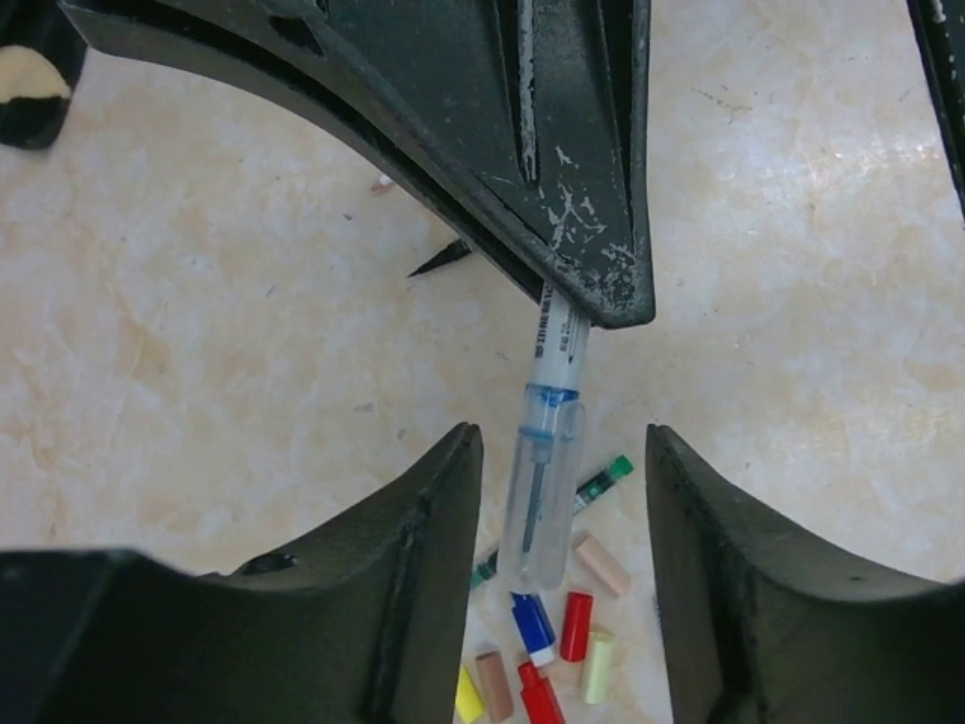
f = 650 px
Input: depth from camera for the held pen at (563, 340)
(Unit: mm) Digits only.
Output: 135
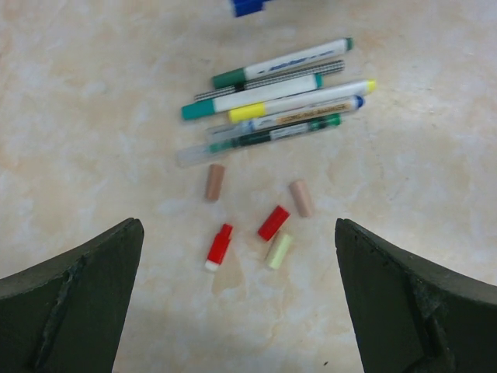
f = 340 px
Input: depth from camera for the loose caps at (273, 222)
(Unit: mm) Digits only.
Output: 277
